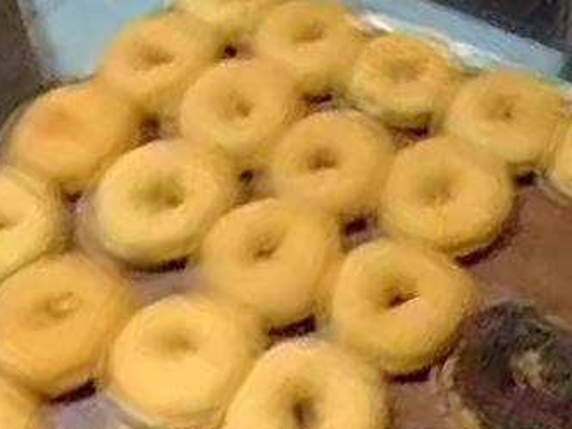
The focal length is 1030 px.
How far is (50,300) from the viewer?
2.349ft

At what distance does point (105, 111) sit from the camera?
0.844 m

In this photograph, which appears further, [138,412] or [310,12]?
[310,12]

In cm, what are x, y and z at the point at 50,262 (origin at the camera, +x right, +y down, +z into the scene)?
(-16.4, 3.3, 73.6)

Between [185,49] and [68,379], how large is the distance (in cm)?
32.5

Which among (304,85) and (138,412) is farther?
(304,85)

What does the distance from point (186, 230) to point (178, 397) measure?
5.56 inches

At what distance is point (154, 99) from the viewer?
2.818ft

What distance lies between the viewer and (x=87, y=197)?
0.807m

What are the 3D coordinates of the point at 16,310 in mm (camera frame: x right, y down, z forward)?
(-182, 65, 715)

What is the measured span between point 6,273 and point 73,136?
0.148 metres

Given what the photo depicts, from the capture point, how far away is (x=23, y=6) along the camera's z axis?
1.597 meters

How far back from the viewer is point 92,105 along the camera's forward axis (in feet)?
2.756

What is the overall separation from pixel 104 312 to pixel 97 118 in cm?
19.9

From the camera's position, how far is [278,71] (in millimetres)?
853

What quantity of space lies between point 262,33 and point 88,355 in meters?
0.340

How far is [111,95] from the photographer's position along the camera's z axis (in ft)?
2.782

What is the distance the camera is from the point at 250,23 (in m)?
0.904

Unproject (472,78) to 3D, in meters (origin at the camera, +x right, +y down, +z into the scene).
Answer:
(0.156, -0.114, 0.844)

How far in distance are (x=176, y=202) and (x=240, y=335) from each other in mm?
137
